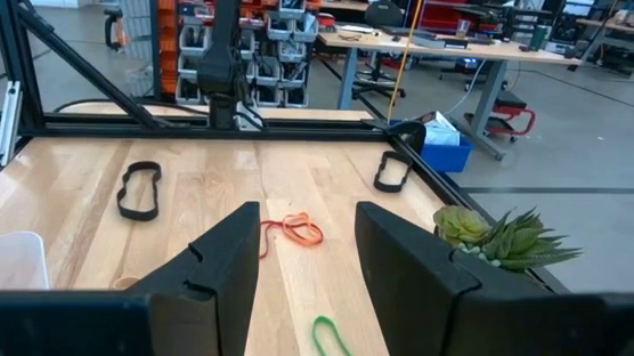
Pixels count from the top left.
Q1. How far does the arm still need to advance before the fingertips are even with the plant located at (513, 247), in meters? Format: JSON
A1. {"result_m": 0.231}

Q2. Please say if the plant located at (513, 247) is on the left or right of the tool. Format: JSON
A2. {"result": "right"}

